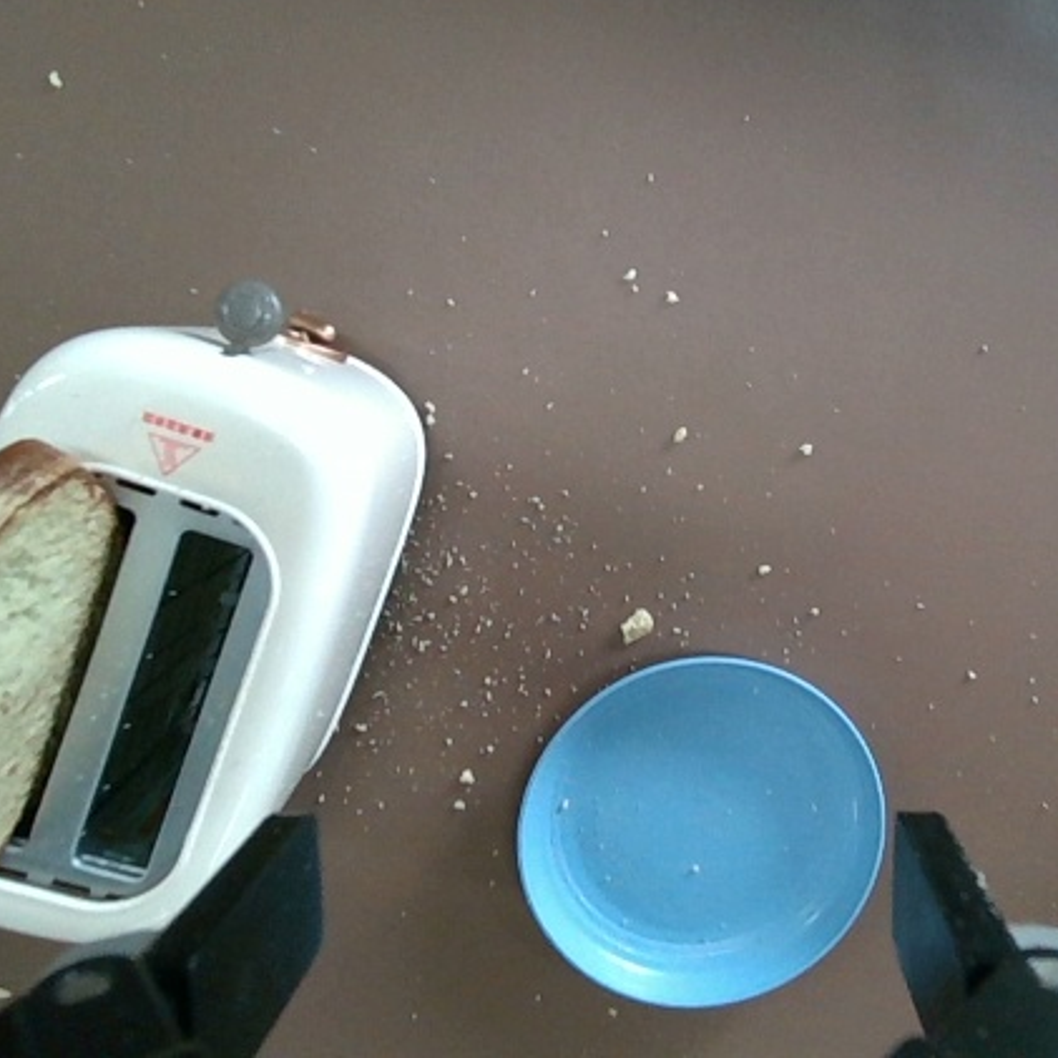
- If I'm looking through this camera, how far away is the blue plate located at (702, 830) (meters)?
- Looks like 0.534 m.
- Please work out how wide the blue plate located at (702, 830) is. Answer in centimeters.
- Maybe 19.6 cm.
